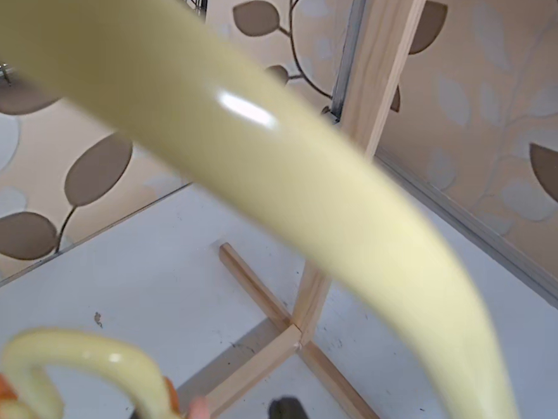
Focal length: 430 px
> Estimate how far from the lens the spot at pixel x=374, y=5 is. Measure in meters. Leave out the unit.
0.219
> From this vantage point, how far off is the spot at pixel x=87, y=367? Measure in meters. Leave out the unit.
0.077
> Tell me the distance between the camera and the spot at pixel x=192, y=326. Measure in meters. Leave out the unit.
0.477
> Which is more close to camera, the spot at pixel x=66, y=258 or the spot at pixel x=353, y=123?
spot at pixel x=353, y=123
